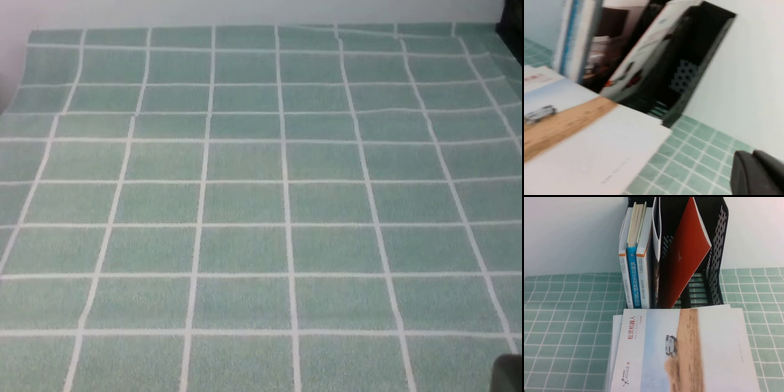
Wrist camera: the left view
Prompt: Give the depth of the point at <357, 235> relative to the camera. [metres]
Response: The depth is 0.379 m.

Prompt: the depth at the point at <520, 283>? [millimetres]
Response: Looks like 349 mm.

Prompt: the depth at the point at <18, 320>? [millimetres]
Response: 331 mm.

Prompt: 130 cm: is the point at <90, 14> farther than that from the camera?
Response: no

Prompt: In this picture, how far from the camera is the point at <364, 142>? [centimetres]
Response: It's roughly 45.0 cm from the lens.

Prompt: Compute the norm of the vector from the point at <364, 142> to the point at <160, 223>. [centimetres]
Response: 14.4 cm or so.

